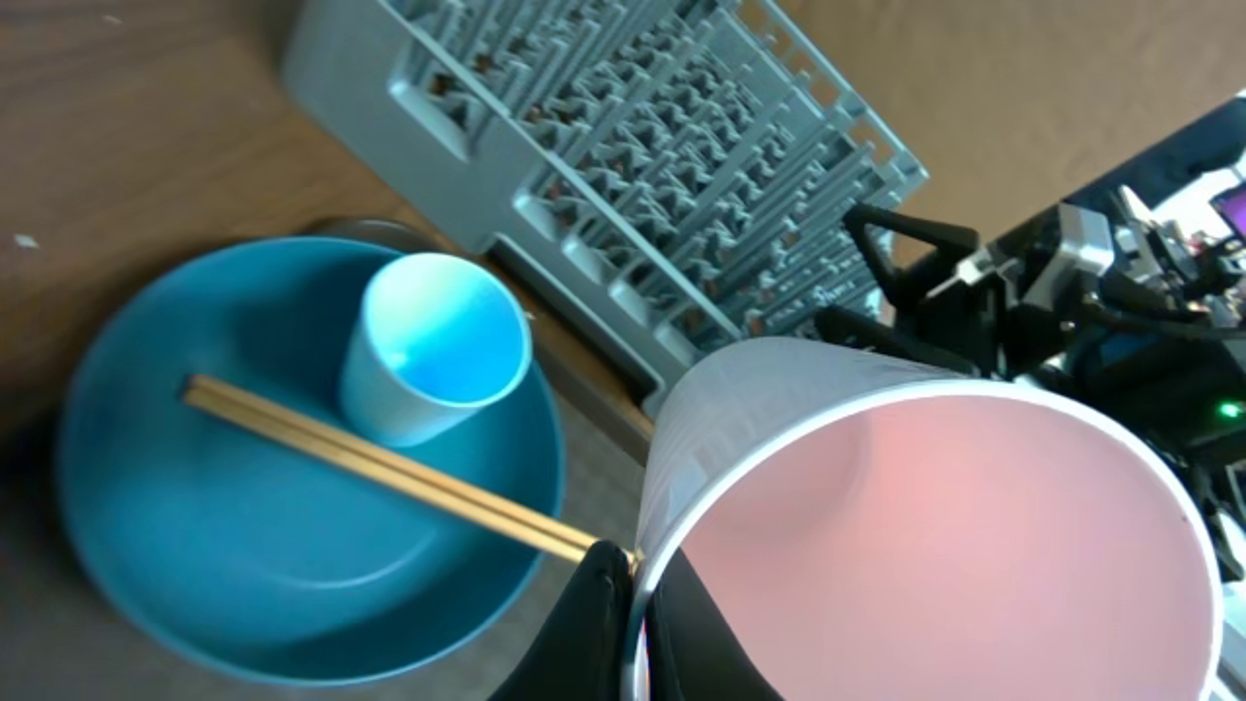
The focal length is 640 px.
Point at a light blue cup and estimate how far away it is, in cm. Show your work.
Position in the image: (439, 353)
Opposite edges: (339, 391), (510, 294)
Apparent span = √((510 - 339)² + (391 - 294)²) = 197 px
True span ≈ 9.4 cm
Distance from the camera = focal length × true span / apparent span = 640 × 9.4 / 197 = 30.5 cm
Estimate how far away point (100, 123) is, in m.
0.32
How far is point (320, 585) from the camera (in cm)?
28.2
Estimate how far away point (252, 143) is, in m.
0.36
